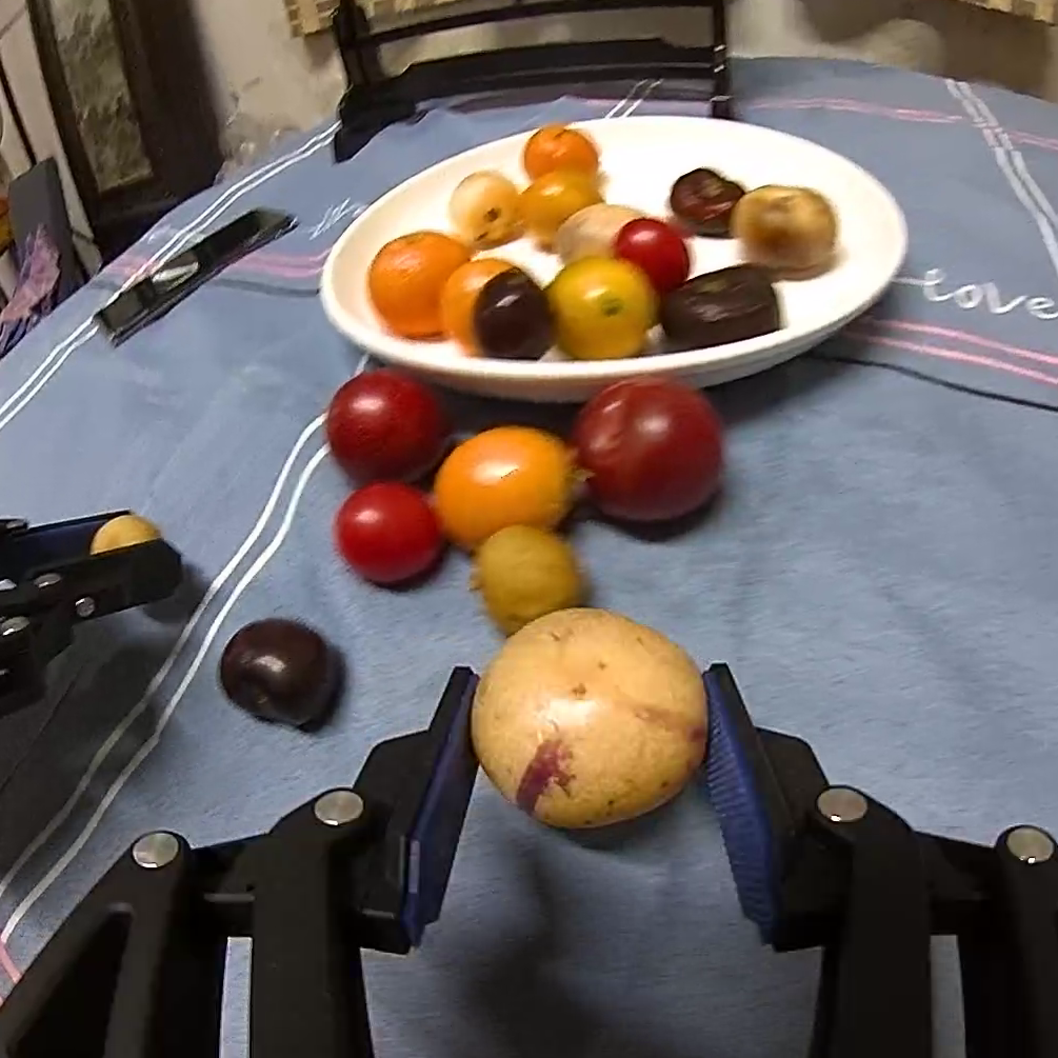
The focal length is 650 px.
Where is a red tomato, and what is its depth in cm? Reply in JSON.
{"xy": [387, 530], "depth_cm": 16.9}
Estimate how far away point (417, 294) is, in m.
0.227
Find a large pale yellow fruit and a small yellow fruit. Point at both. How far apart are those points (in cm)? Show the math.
Large pale yellow fruit: at (591, 715), depth ≈ 9.4 cm
Small yellow fruit: at (527, 575), depth ≈ 14.8 cm
Gap in the image plane ≈ 2.2 cm
Depth gap = 14.8 - 9.4 = 5.4 cm
Total distance = sqrt(gap in the image plane^2 + depth gap^2) = sqrt(2.2^2 + 5.4^2) = 5.8 cm
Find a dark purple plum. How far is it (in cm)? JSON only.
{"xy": [280, 672], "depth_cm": 14.3}
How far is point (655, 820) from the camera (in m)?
0.129
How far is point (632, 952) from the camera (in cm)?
11.1
